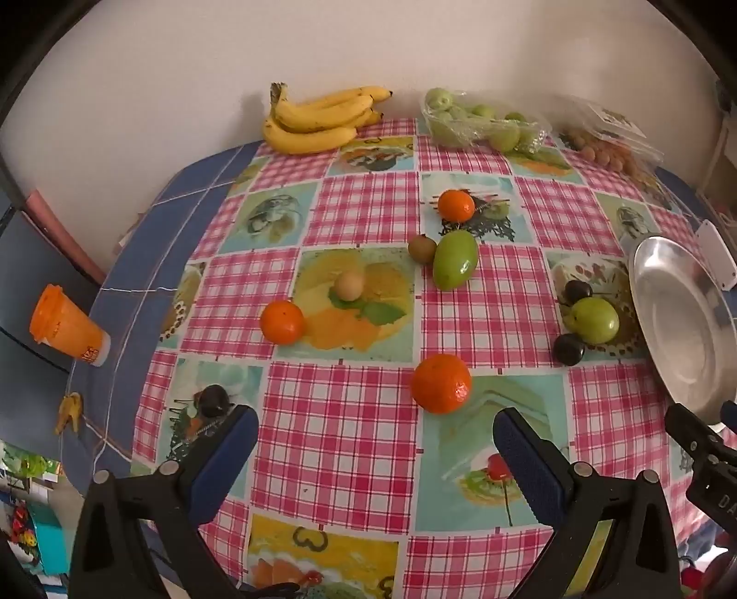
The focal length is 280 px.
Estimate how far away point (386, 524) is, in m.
0.157
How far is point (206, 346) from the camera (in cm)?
24.6
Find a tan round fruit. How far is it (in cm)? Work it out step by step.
Position in the image: (349, 284)
Edges: (348, 270), (348, 301)
Span in pixels = 301 - 270 = 31 px
Actual span ≈ 2.6 cm
Distance = focal length · actual span / span in pixels = 280 · 2.6 / 31 = 23.5 cm
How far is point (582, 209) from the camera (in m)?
0.258
